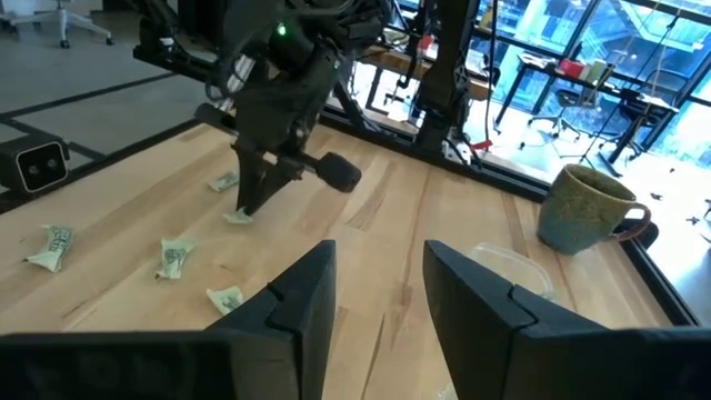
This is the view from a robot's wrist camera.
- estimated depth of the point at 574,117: 388.1 centimeters
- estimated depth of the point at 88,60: 282.6 centimeters
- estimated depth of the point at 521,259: 39.5 centimeters
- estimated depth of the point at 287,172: 38.2 centimeters
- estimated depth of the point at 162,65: 74.3 centimeters
